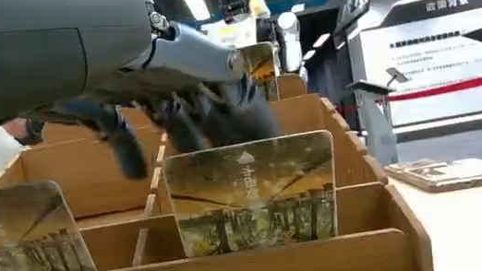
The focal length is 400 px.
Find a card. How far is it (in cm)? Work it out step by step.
Pixel: (250, 190)
Edges: (173, 207), (334, 182)
Size in the image = √((334 - 173)² + (207 - 182)²) = 163 px
True size ≈ 5.5 cm
Distance = focal length · true size / size in the image = 400 · 5.5 / 163 = 13.5 cm
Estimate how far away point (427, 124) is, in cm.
415.0
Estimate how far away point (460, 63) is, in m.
3.977
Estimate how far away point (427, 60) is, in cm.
408.0
